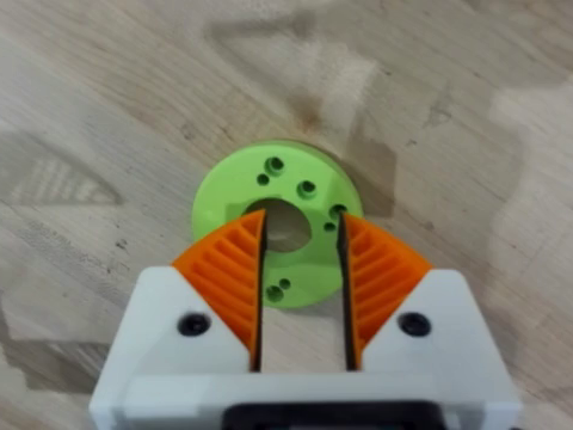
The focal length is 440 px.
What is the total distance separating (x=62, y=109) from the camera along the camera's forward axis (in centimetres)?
23.8

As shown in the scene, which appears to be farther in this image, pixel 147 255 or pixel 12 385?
pixel 12 385

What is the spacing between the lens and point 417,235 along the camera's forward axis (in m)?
0.228

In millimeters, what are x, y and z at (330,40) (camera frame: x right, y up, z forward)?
(20, 82, 203)

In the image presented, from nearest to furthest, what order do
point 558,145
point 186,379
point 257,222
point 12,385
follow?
1. point 186,379
2. point 257,222
3. point 558,145
4. point 12,385

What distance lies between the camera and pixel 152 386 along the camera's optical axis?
11.5 centimetres

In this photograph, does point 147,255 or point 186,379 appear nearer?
point 186,379

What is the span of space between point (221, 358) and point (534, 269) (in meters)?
0.177

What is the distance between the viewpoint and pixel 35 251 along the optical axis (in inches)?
10.79

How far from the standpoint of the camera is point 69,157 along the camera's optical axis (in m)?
0.247

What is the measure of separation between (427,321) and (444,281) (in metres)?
0.021

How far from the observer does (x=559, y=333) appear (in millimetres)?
234

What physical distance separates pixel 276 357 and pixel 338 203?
0.115 meters

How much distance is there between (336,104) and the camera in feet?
0.696

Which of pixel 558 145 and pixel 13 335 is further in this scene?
pixel 13 335

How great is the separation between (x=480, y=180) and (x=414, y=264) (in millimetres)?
76

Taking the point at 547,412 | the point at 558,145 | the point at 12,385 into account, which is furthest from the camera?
the point at 12,385

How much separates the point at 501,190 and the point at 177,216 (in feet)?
0.565

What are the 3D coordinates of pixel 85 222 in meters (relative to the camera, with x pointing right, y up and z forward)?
(-0.119, -0.005, 0.261)

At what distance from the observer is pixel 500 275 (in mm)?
228

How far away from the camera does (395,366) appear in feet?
0.397

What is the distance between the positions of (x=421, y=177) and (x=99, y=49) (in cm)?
17.6

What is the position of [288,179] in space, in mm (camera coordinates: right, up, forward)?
(1, 17, 210)
